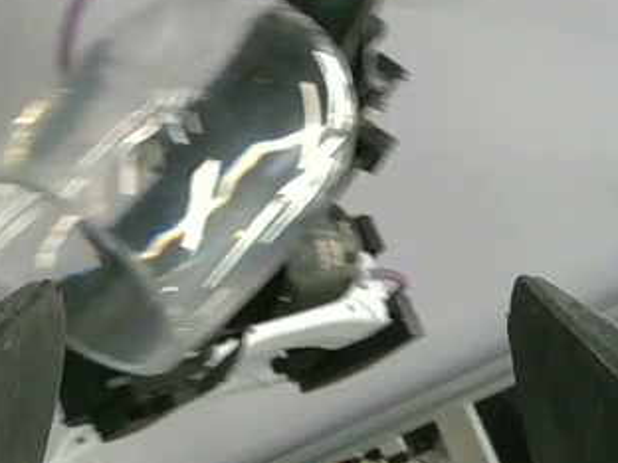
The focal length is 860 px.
Can you tell how far the point at [90, 202] is from the camera? Answer in a sentence. Answer: From where the picture was taken, the point at [90, 202] is about 18.6 cm away.
How far is it from the point at [311, 82] over to the point at [90, 202]? Reply in plain English. Answer: Straight-line distance, the point at [311, 82] to the point at [90, 202]: 6.4 cm.
Is the separation between the point at [121, 135] and the camera under 9.6 cm? Answer: no
Looking at this photo, what's the depth of the point at [595, 28]? Answer in a sentence. Answer: The camera sees the point at [595, 28] at a depth of 83.2 cm.
How distant is the point at [121, 135] from the point at [553, 159]? Answer in a sentence. Answer: The distance from the point at [553, 159] to the point at [121, 135] is 74.1 cm.
Compare the depth of the point at [403, 313] and the point at [486, 414]. Which is farther? Answer in a sentence. Answer: From the camera's viewpoint, the farther of the point at [403, 313] and the point at [486, 414] is the point at [486, 414].
